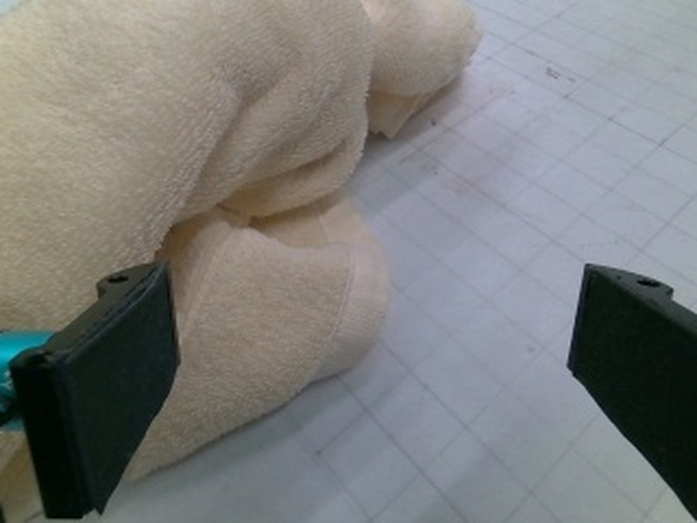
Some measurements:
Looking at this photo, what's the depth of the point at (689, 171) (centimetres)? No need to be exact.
~21 centimetres
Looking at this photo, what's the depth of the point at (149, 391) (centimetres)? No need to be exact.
~8 centimetres
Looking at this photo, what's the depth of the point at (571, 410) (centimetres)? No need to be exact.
~15 centimetres
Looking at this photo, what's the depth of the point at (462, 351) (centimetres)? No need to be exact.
~16 centimetres
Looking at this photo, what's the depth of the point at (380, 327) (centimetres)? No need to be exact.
~16 centimetres
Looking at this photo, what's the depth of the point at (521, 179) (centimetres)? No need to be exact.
~21 centimetres
